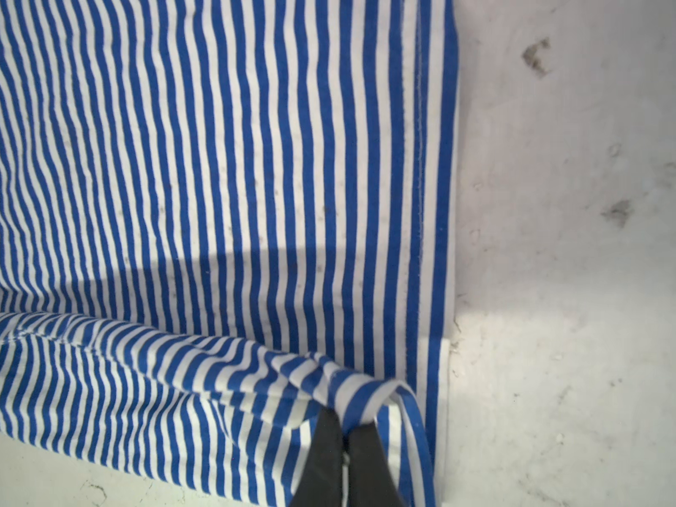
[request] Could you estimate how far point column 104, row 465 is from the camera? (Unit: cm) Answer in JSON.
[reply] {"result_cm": 19.0}
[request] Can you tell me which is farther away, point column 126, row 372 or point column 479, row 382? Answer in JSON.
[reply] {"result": "point column 126, row 372"}
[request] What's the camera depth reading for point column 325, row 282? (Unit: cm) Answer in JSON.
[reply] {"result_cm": 12.5}
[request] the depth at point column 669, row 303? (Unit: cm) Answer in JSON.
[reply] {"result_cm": 9.5}
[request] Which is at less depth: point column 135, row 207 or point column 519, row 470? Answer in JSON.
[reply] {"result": "point column 519, row 470"}
